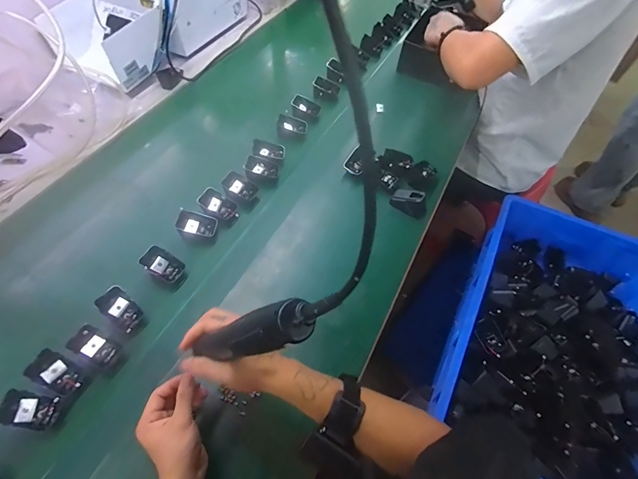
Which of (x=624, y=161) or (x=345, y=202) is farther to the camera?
(x=624, y=161)

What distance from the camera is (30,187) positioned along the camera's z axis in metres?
0.727

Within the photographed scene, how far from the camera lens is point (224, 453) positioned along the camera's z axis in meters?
0.499

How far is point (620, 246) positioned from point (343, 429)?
91.8 cm

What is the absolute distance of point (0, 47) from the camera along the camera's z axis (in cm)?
77.3

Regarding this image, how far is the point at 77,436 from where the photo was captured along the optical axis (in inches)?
19.29

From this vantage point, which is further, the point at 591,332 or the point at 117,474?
the point at 591,332

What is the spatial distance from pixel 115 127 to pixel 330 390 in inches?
28.53

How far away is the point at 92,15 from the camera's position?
928 millimetres

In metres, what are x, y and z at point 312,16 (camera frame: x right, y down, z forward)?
(-0.022, -0.718, 1.182)

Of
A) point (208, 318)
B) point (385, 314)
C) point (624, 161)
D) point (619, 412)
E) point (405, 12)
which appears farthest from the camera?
point (624, 161)

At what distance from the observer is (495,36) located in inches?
27.32

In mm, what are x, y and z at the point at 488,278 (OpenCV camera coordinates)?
(377, 87, 818)

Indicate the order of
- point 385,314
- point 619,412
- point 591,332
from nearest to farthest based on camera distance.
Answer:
point 385,314, point 619,412, point 591,332

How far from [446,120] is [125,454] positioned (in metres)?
0.942

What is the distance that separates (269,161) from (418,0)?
2.262 feet

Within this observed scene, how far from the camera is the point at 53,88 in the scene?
0.819m

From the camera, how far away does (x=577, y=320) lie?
0.770 metres

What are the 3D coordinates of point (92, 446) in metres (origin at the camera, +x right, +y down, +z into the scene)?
(-0.300, 0.274, 0.487)

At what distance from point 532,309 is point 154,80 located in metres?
1.037

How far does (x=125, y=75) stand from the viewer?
0.853 metres

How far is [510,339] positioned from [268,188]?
581 millimetres

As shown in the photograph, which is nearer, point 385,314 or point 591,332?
point 385,314
